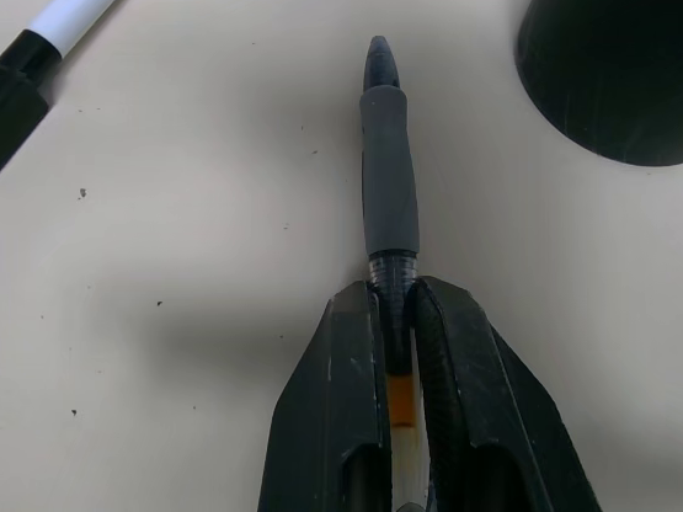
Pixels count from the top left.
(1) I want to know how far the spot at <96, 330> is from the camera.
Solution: That's 10.2 cm.
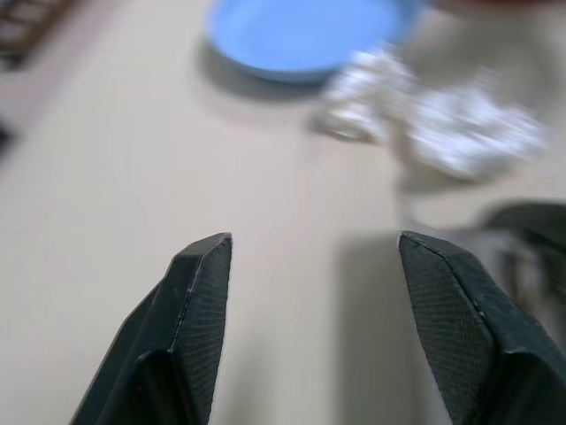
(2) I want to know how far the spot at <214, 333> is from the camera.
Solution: That's 7.8 cm.
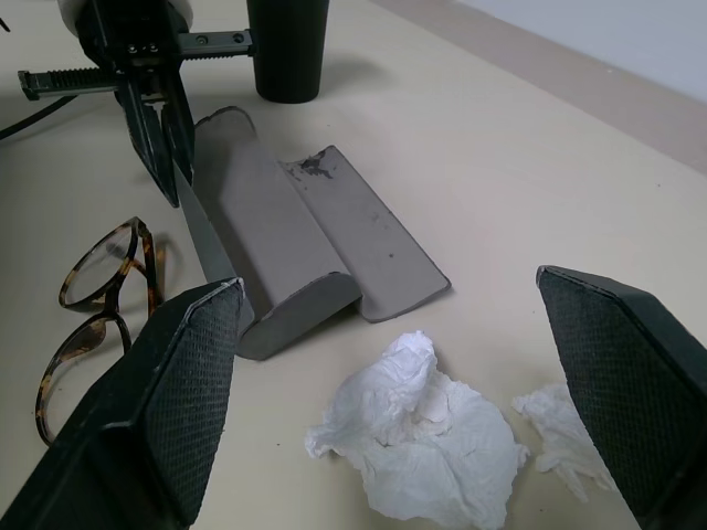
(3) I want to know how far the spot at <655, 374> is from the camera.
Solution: That's 6.4 cm.
